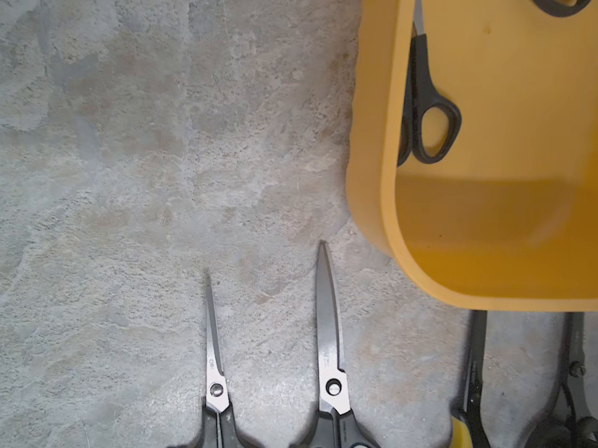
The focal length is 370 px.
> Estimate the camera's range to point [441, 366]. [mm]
242
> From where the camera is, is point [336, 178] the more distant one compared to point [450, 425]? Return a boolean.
False
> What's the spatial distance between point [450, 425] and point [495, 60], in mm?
206
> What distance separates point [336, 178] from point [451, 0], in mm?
100
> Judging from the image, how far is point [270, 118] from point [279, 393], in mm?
147
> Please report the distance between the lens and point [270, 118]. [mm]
193
